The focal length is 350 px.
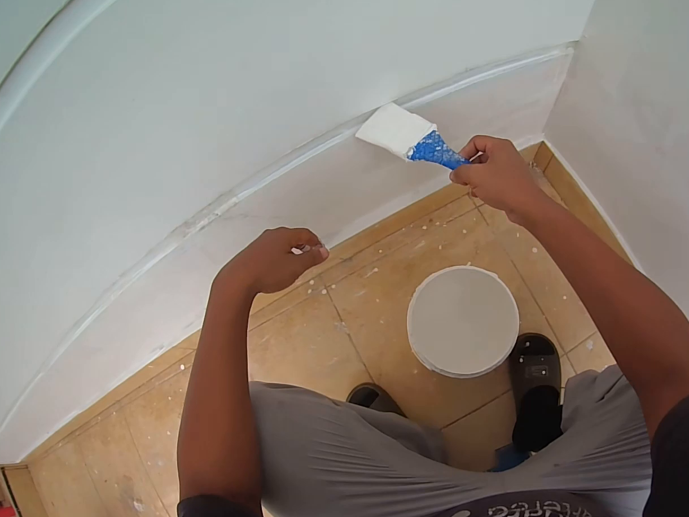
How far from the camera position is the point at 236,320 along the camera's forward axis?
1.084 feet

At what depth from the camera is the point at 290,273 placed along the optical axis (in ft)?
1.21

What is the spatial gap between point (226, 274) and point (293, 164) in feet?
0.66

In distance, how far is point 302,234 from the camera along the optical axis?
16.61 inches

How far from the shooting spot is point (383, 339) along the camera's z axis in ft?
2.42

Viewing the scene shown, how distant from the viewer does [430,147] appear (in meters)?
0.41

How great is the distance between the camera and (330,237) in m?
0.70

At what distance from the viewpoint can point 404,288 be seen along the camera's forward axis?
756 mm

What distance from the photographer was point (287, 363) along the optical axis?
777 millimetres

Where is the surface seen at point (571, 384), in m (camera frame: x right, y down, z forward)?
(0.378, 0.218, 0.471)

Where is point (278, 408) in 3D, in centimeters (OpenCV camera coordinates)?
(-8.1, 16.6, 36.5)

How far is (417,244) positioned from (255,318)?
42.8 centimetres

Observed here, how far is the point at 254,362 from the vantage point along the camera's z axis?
80.0 cm

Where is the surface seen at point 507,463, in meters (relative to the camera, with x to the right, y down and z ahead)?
(0.321, 0.434, 0.576)

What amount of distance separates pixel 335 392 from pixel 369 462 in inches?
15.25

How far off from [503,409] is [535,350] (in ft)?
0.47

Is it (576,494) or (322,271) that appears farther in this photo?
(322,271)

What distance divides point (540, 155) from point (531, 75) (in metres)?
0.30

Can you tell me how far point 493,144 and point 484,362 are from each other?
44.2 centimetres
